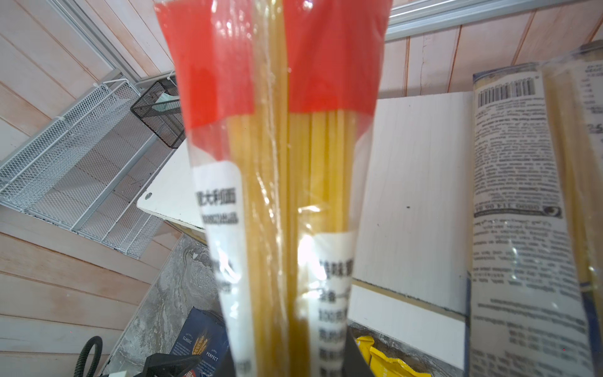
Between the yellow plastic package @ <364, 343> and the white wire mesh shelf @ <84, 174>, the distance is 30 inches.
